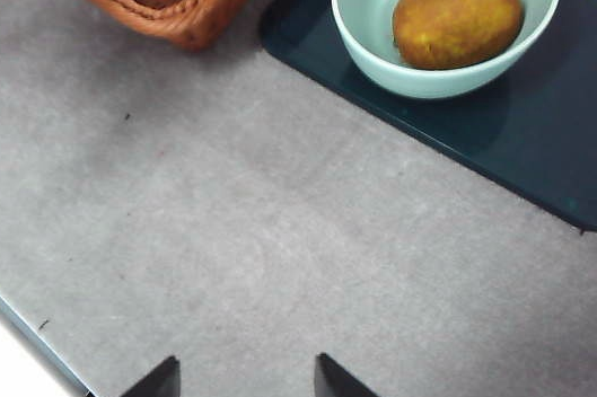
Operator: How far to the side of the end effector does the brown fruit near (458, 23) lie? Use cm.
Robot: right 11.8
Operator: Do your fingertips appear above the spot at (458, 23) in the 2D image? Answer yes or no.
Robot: No
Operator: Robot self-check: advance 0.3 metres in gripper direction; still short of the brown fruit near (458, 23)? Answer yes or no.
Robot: No
